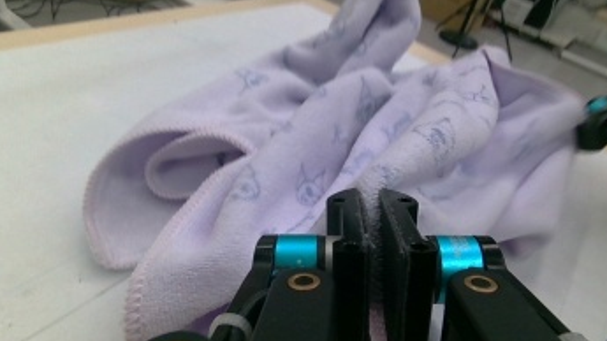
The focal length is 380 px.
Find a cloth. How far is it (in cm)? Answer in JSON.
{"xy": [236, 181], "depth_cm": 14.8}
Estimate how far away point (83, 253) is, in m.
0.179
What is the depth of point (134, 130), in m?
0.186
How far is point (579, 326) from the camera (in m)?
0.212
